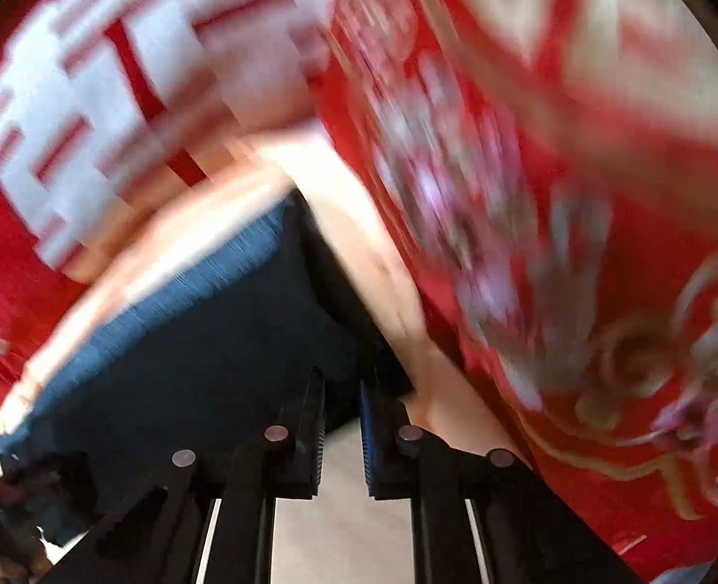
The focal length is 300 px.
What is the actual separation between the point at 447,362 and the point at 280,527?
0.135 m

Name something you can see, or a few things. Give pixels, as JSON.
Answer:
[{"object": "red patterned cloth", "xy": [569, 258]}, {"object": "pants", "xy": [191, 356]}]

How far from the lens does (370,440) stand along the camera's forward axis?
0.255 ft

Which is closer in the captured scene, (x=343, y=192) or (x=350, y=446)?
(x=350, y=446)

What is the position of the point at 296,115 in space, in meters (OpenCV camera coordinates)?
(-0.050, -0.145, 0.215)

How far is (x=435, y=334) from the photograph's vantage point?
14.7cm

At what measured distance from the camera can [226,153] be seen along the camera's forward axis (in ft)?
0.693

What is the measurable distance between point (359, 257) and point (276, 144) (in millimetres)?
125

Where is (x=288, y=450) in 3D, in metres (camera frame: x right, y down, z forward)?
(-0.019, 0.043, 0.072)

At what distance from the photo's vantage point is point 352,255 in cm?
18.1

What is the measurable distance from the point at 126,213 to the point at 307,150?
0.532ft

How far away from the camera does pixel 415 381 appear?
0.476 ft

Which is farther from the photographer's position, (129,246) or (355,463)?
(129,246)

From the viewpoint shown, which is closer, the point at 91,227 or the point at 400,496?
the point at 400,496

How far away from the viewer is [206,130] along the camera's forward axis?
183mm

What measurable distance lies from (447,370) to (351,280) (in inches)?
2.94

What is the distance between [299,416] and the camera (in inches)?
3.37

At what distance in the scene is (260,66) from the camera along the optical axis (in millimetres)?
165
